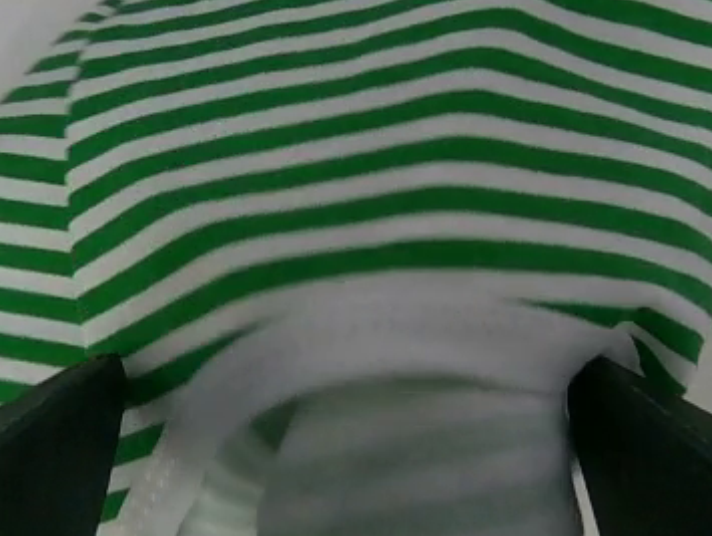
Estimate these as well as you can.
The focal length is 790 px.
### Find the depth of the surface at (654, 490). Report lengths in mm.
109

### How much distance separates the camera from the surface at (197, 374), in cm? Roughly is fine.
14

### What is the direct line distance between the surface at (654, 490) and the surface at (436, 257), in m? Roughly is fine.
0.05

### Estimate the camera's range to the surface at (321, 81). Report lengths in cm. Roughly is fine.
15

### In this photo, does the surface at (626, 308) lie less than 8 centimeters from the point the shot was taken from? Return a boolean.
False

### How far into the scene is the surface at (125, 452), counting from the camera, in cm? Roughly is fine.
15

